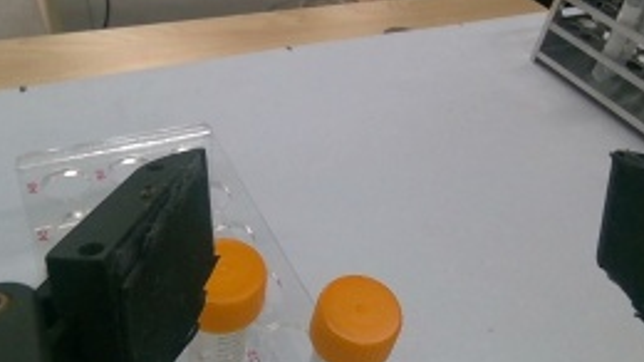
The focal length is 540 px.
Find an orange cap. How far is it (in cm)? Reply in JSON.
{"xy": [357, 316], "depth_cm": 12.5}
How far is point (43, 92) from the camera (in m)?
0.354
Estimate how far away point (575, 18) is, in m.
0.496
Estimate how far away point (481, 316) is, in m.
0.283
